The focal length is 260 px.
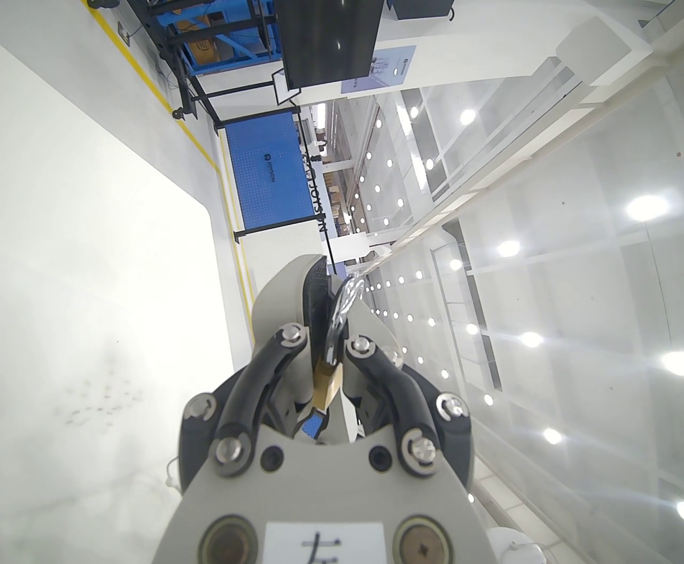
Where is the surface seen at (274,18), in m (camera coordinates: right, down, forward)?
(-0.437, -2.015, 1.822)

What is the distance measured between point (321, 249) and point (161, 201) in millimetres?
2839

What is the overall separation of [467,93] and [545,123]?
2544 mm

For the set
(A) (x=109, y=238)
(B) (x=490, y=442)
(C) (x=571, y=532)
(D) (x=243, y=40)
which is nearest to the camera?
(A) (x=109, y=238)

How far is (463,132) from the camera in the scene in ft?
22.107

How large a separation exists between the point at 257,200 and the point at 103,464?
3.363 metres

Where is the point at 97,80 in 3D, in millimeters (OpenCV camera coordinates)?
(-1247, -1074, 1221)

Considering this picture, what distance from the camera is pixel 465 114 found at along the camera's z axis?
6.586 meters

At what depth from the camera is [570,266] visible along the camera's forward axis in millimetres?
5423

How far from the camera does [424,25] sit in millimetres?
2643

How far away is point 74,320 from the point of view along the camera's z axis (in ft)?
0.825

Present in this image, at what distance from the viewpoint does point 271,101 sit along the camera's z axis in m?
3.123

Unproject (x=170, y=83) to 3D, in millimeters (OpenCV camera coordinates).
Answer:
(-1431, -1763, 2128)

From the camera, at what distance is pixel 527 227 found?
20.330ft

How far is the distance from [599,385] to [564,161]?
16.056 feet

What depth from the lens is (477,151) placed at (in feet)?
21.058

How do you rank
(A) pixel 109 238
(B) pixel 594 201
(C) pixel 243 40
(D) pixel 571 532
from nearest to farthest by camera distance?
(A) pixel 109 238
(C) pixel 243 40
(B) pixel 594 201
(D) pixel 571 532

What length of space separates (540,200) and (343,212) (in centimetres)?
566.5

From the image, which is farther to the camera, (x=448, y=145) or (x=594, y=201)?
(x=448, y=145)

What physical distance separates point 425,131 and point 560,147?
3.577 meters

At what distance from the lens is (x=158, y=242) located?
1.404ft

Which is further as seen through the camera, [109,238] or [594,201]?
[594,201]
